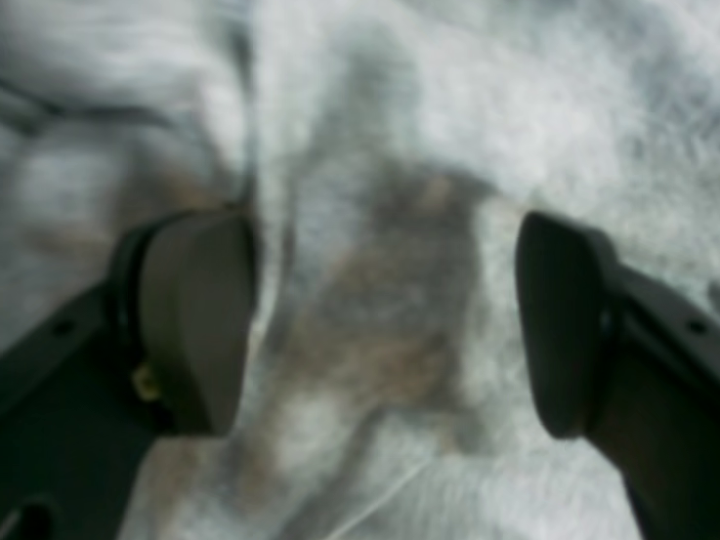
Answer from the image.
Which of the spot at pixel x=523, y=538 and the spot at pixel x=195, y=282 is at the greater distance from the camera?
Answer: the spot at pixel x=523, y=538
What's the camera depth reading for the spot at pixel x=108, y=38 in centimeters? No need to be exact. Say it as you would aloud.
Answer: ten centimetres
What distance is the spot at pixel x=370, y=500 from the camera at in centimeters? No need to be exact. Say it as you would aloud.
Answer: fourteen centimetres
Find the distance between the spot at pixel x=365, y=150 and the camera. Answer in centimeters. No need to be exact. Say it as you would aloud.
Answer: twelve centimetres
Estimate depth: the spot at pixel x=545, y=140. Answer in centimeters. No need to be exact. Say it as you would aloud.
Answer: thirteen centimetres
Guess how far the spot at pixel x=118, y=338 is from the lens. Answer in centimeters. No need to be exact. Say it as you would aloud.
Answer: eight centimetres
